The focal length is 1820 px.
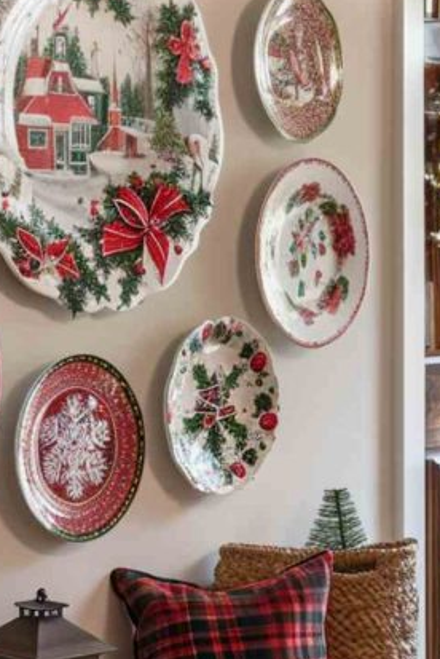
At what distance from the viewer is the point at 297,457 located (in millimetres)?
3465

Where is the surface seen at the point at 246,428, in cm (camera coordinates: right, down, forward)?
(5, 18, 332)

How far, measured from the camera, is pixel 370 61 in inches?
145

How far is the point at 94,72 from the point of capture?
3.00m

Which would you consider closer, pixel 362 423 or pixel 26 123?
pixel 26 123

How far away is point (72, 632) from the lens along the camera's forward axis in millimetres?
2612

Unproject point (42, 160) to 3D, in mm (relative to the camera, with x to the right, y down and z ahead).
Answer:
(-279, -264, 2890)

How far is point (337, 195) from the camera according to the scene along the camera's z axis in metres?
3.54

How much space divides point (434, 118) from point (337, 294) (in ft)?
2.57

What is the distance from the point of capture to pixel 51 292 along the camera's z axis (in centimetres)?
288

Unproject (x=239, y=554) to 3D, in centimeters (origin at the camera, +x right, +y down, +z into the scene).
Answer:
(3, 39, 319)

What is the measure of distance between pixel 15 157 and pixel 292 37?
78 cm

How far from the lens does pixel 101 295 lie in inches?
118

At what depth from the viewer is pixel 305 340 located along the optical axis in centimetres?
345

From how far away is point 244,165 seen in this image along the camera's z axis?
10.9 feet

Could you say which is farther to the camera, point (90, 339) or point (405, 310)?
point (405, 310)

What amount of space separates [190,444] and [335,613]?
0.39 metres

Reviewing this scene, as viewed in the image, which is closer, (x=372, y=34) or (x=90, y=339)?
(x=90, y=339)

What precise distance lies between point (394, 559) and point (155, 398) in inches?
20.4

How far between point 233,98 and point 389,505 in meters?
0.93

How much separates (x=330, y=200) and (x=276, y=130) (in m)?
0.22
